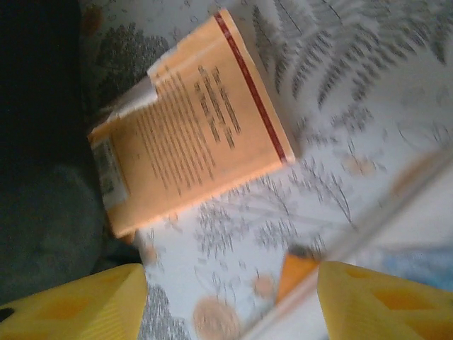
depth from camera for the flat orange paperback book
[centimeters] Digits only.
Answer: 19.7
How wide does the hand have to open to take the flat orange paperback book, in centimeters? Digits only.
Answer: 10.3
